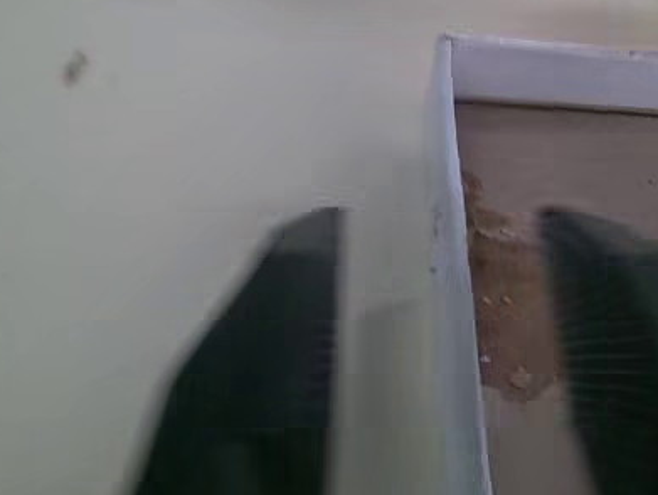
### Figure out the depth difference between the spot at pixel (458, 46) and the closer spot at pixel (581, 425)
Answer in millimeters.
roughly 47 mm

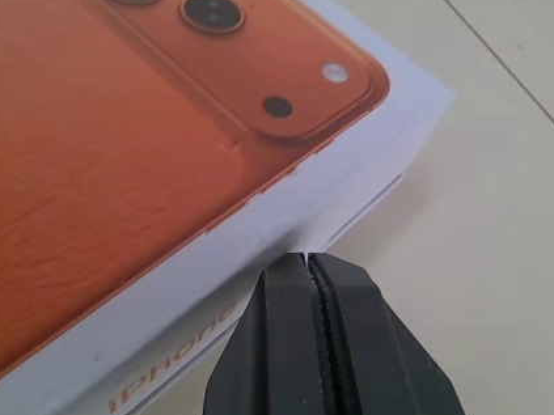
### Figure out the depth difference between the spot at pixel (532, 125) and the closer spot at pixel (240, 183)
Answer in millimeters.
roughly 122 mm

